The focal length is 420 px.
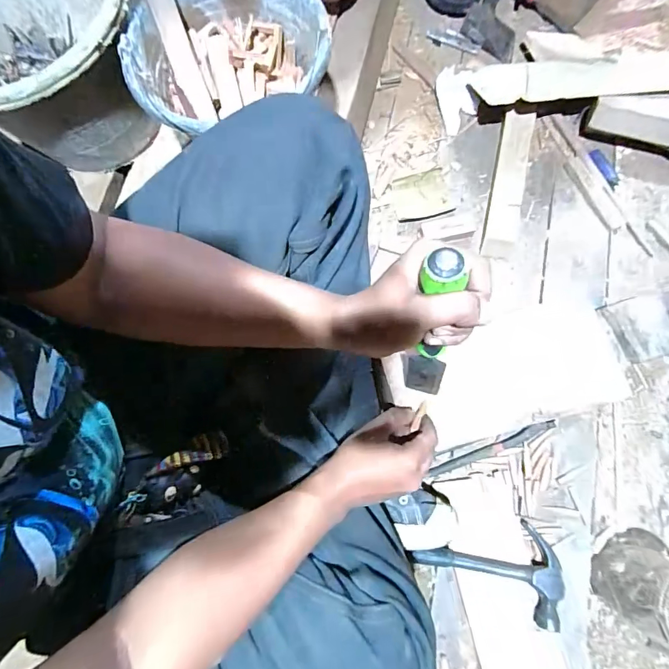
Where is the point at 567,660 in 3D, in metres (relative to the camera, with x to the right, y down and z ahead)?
(0.326, 0.457, 0.583)

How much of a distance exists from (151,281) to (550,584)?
632 millimetres

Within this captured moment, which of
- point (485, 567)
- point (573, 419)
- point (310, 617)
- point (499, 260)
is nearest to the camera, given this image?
point (310, 617)

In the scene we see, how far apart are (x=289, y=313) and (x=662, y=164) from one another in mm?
832

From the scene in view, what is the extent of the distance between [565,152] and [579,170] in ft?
0.147

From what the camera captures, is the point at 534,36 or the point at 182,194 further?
the point at 534,36

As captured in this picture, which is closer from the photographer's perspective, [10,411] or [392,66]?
[10,411]

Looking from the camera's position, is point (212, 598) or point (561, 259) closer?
point (212, 598)

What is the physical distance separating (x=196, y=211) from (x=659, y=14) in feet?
3.678

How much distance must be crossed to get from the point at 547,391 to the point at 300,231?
0.380 meters

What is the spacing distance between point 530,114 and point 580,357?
46.7 centimetres

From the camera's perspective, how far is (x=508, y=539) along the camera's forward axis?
615 mm

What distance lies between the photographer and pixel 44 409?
26.9 centimetres

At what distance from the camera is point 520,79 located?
758mm

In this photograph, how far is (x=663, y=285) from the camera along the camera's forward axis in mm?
706

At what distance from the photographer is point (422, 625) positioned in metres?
0.388

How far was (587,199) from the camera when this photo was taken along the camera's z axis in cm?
76.1

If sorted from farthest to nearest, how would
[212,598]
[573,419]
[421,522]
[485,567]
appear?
[573,419] → [485,567] → [421,522] → [212,598]

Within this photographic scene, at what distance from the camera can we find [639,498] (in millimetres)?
634

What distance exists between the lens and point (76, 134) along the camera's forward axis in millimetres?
561

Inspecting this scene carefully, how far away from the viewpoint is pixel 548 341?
0.607 metres

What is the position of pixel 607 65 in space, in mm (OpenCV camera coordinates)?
(500, -493, 763)

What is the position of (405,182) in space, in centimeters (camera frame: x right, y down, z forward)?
(13.0, -27.9, 76.3)
